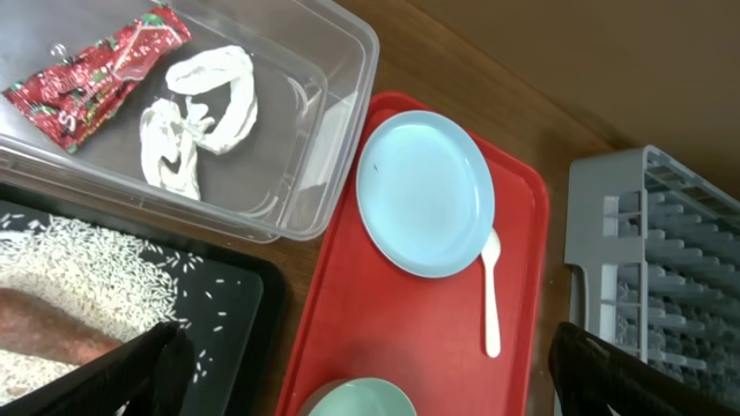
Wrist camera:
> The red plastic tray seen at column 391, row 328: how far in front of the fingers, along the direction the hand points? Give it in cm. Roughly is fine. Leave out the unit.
22
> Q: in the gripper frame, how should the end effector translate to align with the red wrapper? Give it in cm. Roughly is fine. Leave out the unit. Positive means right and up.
(-22, 3)
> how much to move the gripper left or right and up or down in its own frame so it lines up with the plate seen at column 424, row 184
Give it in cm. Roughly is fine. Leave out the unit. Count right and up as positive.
(6, -9)
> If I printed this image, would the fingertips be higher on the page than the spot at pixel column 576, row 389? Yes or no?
Yes.
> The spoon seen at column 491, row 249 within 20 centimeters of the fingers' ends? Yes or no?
No.
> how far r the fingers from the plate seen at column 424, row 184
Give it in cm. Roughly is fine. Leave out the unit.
35
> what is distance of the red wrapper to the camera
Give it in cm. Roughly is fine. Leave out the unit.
27
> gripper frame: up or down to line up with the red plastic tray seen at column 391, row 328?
down
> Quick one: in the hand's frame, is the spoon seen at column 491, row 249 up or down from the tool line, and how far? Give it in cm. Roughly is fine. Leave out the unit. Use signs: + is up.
-17
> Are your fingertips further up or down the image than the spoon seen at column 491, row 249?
Down.
